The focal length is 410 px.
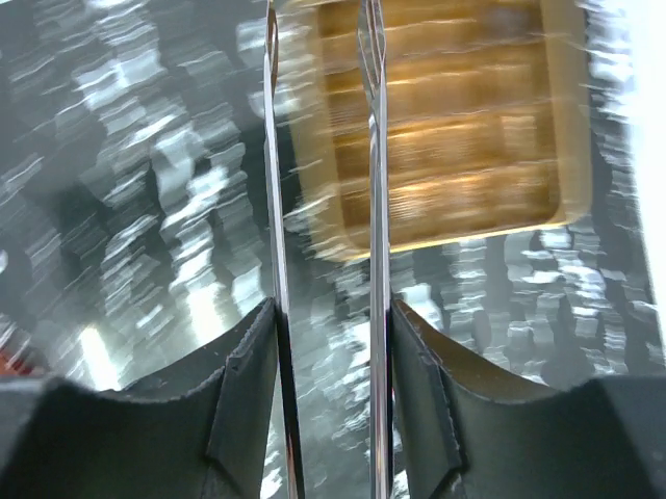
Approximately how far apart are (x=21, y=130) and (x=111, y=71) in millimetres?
94

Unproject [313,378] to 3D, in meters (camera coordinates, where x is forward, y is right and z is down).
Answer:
(0.369, -0.021, 0.113)

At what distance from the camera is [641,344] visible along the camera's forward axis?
0.361 meters

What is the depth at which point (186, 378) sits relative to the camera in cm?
7.8

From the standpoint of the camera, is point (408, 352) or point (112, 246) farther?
point (112, 246)

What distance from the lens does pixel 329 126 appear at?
1.093ft

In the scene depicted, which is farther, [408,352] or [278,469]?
[278,469]

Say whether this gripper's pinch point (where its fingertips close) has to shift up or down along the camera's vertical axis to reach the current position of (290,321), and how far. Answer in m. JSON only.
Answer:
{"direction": "down", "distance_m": 0.041}

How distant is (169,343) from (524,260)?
1.061 feet

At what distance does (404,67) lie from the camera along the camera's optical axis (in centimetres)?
31.9

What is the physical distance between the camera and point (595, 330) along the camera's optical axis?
0.359m

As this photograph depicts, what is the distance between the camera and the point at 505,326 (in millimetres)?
360

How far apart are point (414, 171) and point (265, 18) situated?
172mm

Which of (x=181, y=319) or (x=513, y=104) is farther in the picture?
(x=181, y=319)

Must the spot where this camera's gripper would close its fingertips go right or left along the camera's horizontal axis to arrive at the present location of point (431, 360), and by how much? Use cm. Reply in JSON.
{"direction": "right", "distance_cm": 2.2}

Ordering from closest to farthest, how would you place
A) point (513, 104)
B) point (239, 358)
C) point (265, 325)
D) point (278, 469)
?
point (239, 358), point (265, 325), point (513, 104), point (278, 469)

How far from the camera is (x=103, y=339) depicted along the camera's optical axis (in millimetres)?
366

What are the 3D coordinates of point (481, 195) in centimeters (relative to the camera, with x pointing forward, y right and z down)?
(33.5, 11.9, -4.8)

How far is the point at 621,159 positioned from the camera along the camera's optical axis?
0.338 metres

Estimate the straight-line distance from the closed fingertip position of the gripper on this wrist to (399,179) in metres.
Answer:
0.210

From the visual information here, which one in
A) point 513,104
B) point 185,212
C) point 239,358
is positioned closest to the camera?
point 239,358

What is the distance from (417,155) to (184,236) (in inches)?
8.23

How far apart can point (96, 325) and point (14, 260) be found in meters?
0.091

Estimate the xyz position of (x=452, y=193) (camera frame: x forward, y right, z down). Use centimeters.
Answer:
(33.5, 9.5, -4.9)

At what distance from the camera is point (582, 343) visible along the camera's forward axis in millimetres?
361

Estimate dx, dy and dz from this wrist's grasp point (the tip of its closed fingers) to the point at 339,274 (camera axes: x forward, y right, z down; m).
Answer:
(0.206, 0.004, -0.001)
